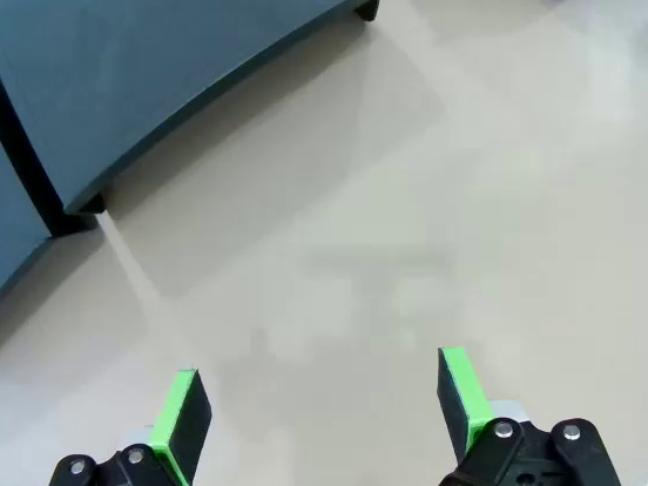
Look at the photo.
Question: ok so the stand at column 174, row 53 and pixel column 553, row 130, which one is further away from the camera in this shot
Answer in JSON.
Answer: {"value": "pixel column 553, row 130"}

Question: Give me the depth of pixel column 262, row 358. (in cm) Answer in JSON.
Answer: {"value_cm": 24.6}

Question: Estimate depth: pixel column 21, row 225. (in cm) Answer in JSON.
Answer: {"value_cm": 20.3}

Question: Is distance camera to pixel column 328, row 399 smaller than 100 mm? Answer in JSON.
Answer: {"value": false}

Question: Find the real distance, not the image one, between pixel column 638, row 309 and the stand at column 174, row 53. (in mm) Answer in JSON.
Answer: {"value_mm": 313}

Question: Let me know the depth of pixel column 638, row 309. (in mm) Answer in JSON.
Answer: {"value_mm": 218}

